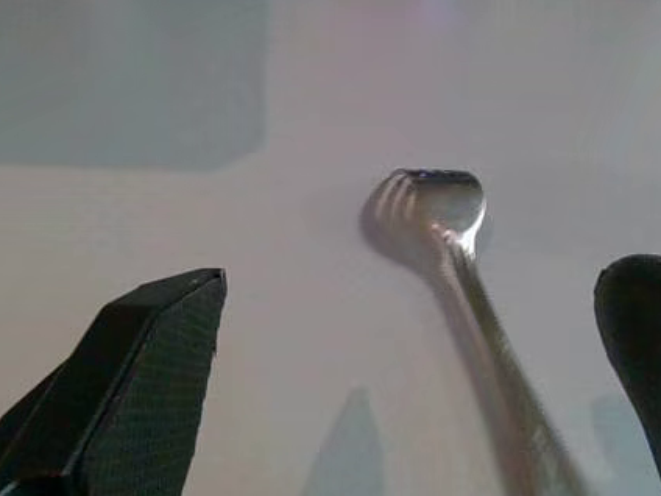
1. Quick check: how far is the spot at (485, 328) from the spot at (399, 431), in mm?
46 mm.
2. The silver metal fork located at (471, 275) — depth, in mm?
206 mm.
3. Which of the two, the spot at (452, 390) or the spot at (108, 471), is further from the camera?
The spot at (452, 390).
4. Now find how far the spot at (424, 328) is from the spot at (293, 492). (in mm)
64 mm.
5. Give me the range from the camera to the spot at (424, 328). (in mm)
189 mm.
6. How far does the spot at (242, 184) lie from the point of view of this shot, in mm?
250 mm.
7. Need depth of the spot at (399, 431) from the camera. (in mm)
161 mm.
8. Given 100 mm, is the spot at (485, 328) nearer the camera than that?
No.
